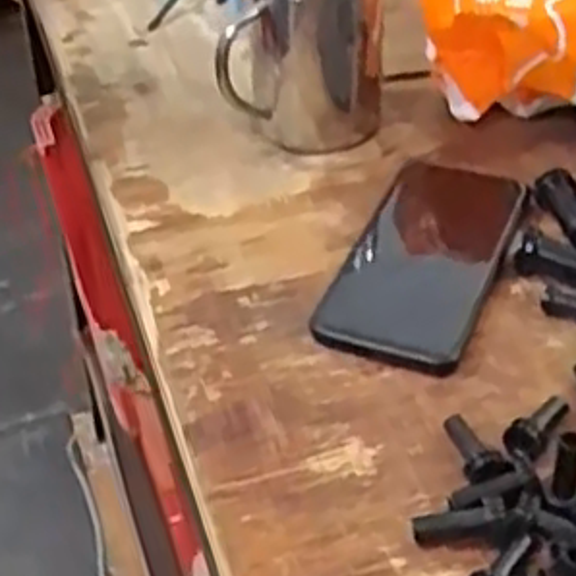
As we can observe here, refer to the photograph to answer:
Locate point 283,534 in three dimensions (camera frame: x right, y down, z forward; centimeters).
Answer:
(-0.2, 10.0, 46.9)

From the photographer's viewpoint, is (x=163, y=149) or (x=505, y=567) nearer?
(x=505, y=567)

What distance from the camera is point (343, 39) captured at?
679mm

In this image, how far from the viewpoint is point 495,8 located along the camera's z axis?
607mm

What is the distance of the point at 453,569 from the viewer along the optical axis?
0.453m

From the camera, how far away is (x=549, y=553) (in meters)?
0.457

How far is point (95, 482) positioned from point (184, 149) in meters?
0.824

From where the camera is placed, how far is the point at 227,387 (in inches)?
21.05

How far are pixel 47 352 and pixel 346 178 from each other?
94.8 centimetres

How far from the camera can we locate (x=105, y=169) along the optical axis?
66.8 cm

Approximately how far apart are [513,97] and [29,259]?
1.129 meters

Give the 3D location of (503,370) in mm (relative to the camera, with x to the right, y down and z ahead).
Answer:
(102, 39, 539)

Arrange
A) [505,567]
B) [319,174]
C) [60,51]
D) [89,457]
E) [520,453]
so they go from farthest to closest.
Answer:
1. [89,457]
2. [60,51]
3. [319,174]
4. [520,453]
5. [505,567]

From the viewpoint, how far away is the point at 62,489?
143.9 centimetres

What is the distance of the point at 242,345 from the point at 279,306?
0.031 metres

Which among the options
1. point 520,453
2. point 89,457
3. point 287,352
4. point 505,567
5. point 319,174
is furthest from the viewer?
point 89,457

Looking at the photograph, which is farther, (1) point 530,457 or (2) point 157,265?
(2) point 157,265

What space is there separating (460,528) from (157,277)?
21.5 cm

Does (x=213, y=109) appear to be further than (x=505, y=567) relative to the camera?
Yes

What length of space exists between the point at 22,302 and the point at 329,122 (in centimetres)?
107.4

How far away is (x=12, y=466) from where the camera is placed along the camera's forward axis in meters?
1.452

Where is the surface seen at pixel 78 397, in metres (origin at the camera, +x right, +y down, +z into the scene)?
(-0.272, 0.141, 1.488)

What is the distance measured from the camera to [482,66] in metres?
0.664
